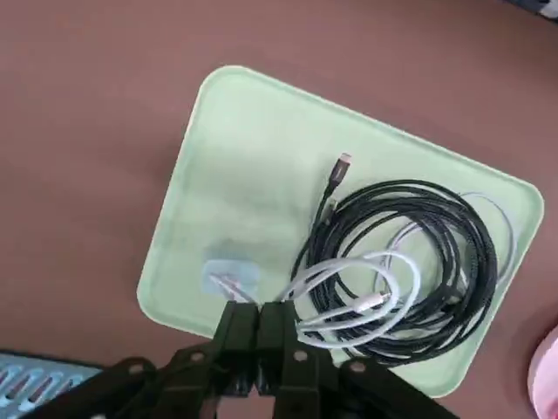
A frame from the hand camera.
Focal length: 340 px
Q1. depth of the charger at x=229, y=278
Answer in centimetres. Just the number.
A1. 35.5

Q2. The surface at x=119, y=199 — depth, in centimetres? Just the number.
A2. 33.2

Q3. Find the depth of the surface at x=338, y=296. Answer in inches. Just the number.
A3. 14.2

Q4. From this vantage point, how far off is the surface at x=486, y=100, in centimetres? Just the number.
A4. 34.6

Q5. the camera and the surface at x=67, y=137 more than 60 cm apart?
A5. no

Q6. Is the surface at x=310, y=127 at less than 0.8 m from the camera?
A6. yes

